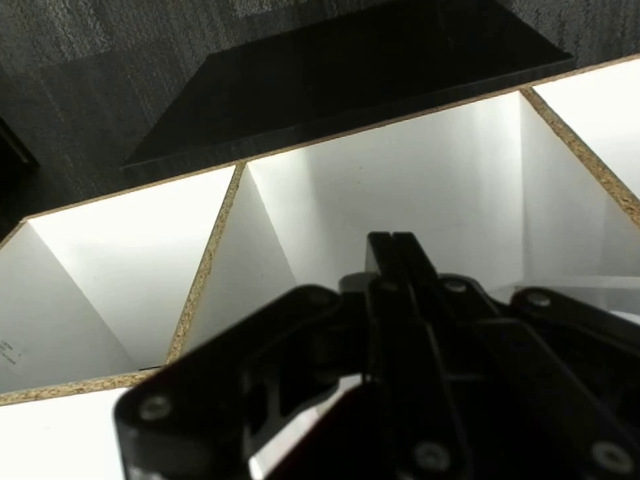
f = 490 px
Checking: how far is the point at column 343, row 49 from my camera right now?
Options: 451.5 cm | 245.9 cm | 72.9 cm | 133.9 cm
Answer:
72.9 cm
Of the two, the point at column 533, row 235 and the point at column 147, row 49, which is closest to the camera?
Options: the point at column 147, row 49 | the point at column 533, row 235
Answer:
the point at column 533, row 235
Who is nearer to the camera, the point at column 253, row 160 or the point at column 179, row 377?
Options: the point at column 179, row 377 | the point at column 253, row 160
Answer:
the point at column 179, row 377
